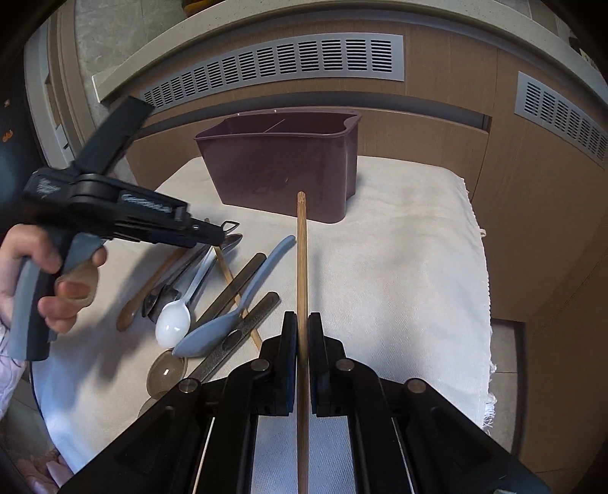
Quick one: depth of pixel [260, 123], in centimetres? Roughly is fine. 27 cm
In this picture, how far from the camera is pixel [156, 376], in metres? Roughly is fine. 0.15 m
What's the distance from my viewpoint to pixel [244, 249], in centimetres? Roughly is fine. 25 cm
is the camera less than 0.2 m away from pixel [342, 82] nope
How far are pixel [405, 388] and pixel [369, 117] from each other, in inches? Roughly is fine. 15 in
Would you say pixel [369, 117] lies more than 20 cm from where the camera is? yep
